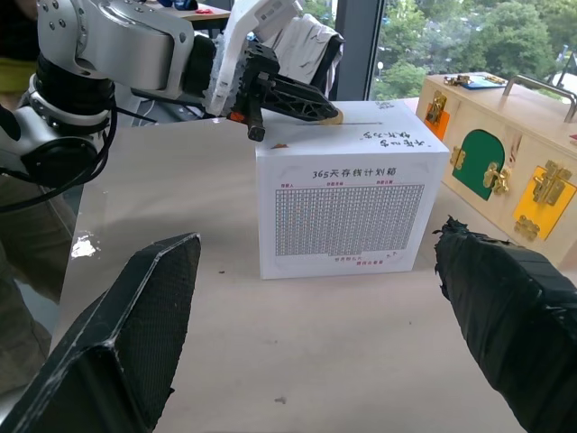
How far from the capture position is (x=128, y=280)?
2.70 inches

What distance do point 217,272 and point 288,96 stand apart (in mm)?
187

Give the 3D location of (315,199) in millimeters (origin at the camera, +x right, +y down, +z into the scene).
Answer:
(27, -16, 312)

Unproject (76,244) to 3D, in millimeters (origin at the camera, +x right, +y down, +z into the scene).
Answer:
(-230, 28, 389)

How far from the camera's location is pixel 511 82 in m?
0.45

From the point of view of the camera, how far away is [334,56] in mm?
944

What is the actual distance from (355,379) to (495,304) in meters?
0.23

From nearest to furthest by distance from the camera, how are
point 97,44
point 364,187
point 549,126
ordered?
point 97,44, point 364,187, point 549,126

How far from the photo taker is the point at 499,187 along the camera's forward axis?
0.42 meters

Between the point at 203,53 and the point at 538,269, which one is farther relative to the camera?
the point at 203,53

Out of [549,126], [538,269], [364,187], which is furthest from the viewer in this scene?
[549,126]

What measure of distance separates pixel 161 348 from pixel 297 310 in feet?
0.88

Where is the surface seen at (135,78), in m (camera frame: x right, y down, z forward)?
(-0.111, -0.105, 0.262)

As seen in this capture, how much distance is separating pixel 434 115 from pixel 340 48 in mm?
521

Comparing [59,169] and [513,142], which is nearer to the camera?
[59,169]

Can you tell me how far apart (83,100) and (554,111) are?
19.75 inches

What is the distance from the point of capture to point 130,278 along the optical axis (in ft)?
0.23

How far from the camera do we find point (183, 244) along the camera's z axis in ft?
0.29

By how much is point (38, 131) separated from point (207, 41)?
0.17 metres

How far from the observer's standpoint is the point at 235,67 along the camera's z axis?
269 mm

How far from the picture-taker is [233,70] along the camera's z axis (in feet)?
0.87

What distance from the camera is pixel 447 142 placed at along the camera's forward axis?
486 millimetres
